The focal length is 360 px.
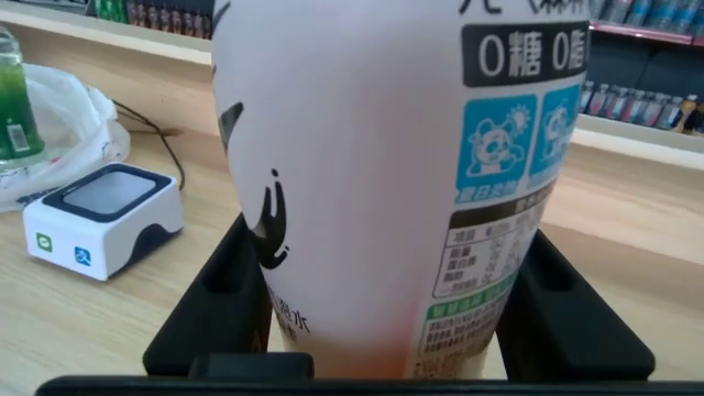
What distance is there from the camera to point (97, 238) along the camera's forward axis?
32.0cm

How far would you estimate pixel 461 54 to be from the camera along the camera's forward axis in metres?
0.048

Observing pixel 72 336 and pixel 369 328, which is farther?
pixel 72 336

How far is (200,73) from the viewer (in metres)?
0.674

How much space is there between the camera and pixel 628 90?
1.515 metres

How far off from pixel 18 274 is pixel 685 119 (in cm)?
207.6

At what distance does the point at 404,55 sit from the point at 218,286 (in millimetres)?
67

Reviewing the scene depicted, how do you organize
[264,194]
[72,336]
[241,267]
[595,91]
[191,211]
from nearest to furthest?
[264,194], [241,267], [72,336], [191,211], [595,91]

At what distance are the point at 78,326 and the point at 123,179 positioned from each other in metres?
0.156

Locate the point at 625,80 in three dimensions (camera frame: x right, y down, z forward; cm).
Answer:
(128.9, -55.0, 168.6)

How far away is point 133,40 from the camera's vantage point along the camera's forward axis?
57.9 centimetres

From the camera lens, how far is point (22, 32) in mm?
778

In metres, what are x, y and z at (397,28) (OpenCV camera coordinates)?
(0.006, -0.022, 0.047)

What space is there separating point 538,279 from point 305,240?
59 millimetres

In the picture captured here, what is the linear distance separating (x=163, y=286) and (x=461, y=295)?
356 millimetres

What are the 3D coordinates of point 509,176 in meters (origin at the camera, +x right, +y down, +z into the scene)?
(0.026, -0.003, 0.058)

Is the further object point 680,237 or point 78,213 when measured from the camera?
point 680,237

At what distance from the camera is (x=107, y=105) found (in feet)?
1.791

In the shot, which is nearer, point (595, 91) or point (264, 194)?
point (264, 194)

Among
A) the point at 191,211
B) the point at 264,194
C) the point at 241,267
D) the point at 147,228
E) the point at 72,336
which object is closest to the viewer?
the point at 264,194

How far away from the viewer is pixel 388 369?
0.079 m

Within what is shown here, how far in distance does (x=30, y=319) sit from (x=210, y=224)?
0.189 meters

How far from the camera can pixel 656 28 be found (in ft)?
5.143
